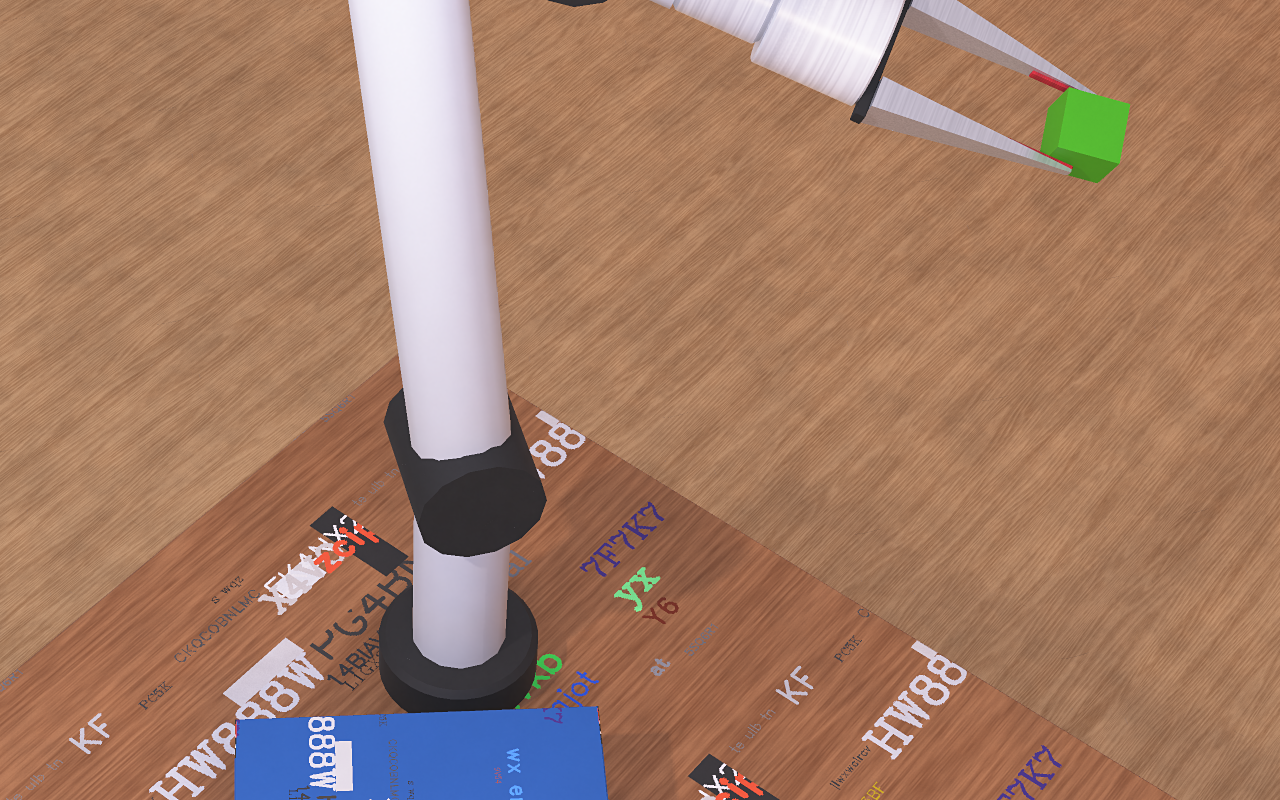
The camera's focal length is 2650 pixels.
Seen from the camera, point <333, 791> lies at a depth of 1.45 metres.
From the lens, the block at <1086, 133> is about 1.41 metres away.
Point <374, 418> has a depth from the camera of 1.74 metres.
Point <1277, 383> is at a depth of 2.74 metres.
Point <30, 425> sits 2.58 metres from the camera.
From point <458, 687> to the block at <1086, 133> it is 0.48 metres.
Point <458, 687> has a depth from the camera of 1.55 metres.
